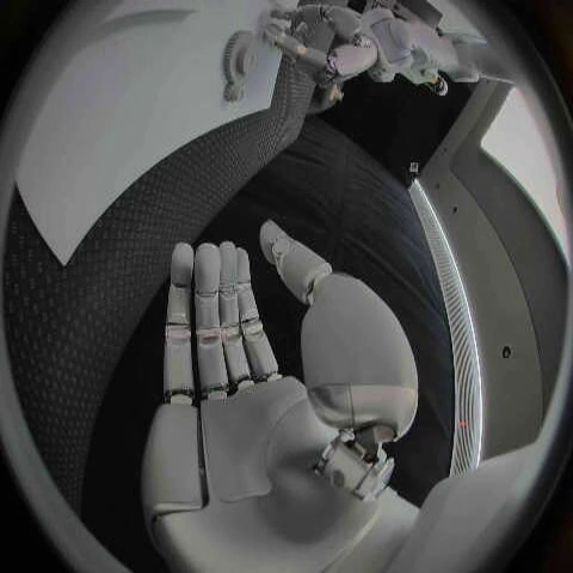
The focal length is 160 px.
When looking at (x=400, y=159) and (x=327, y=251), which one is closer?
(x=327, y=251)

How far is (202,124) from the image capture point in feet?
0.468

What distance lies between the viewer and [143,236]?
0.448ft

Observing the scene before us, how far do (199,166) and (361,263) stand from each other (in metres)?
0.891

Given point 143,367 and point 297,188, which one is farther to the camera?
point 297,188

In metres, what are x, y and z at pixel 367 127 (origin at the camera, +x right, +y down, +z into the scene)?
(1.176, -1.764, 1.622)

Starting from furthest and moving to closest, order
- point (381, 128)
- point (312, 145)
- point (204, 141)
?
1. point (381, 128)
2. point (312, 145)
3. point (204, 141)

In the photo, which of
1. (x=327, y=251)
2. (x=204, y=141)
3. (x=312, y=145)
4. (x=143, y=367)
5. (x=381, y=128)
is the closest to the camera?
(x=204, y=141)

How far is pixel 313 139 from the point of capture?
4.513ft

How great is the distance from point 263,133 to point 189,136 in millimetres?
230

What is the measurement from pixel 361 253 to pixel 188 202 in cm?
93.3

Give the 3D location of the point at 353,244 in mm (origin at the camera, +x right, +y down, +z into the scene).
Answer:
(435, -203, 906)

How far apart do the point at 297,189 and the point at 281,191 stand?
0.413ft

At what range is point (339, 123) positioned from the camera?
5.662 feet

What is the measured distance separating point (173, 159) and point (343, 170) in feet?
4.966

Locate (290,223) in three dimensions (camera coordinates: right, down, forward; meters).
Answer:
(0.044, -0.262, 0.820)

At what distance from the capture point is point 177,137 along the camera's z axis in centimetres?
12.1

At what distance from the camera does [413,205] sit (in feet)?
5.512

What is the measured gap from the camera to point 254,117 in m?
0.239

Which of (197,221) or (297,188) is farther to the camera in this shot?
(297,188)

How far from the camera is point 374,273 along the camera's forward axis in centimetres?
86.9

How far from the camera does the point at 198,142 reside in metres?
0.156

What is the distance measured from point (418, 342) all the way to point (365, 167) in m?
1.555
